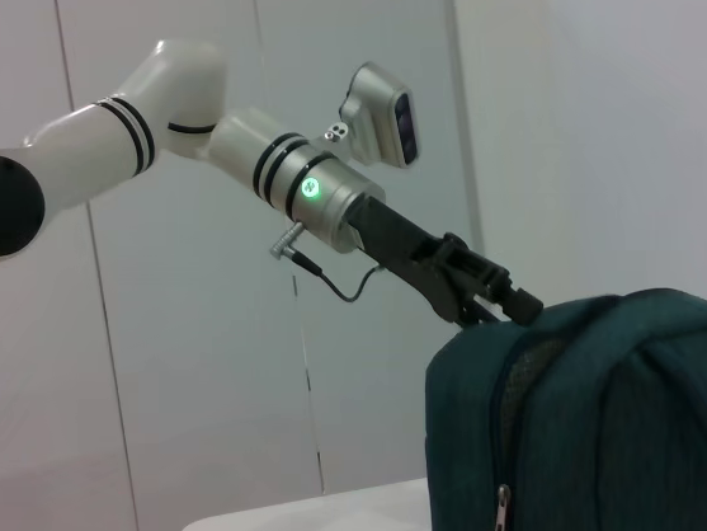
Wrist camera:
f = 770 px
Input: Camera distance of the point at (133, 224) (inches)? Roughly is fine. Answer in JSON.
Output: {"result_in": 58}
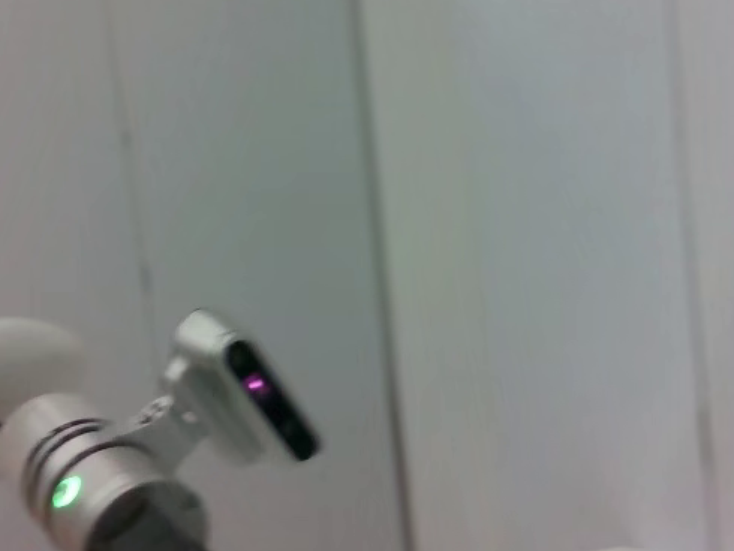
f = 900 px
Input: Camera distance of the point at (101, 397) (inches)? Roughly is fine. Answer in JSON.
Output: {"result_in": 56}
